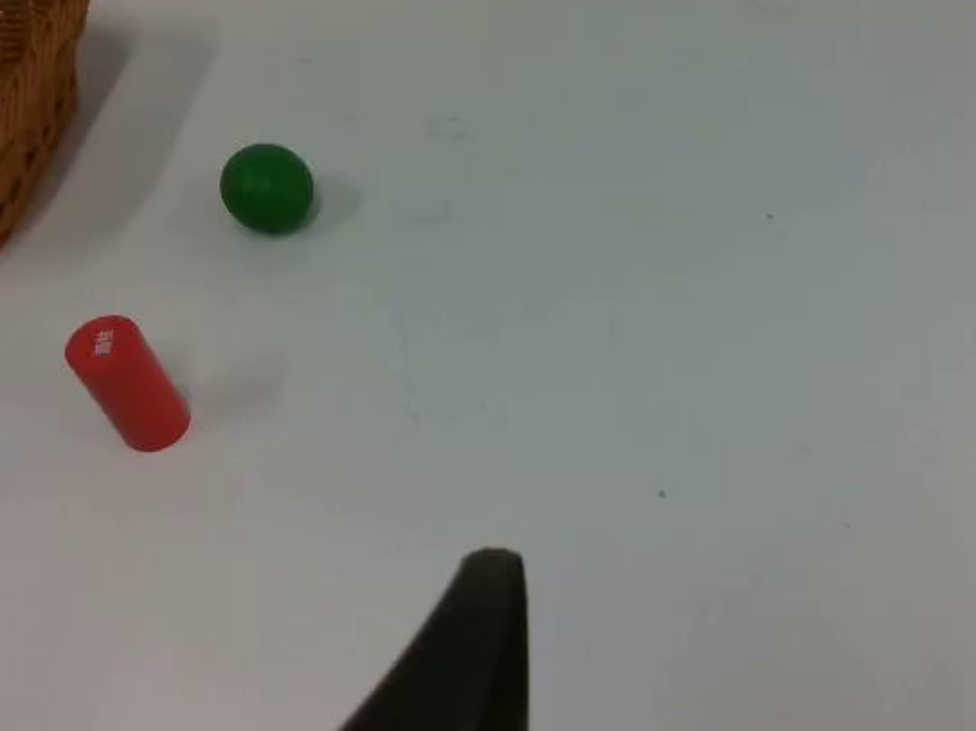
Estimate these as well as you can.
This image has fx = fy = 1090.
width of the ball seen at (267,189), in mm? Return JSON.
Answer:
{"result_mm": 44}
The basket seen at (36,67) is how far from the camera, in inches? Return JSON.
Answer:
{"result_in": 22.0}
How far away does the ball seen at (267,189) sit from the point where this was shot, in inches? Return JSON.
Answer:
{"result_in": 21.1}
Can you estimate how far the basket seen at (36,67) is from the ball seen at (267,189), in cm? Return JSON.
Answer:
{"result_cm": 14.0}
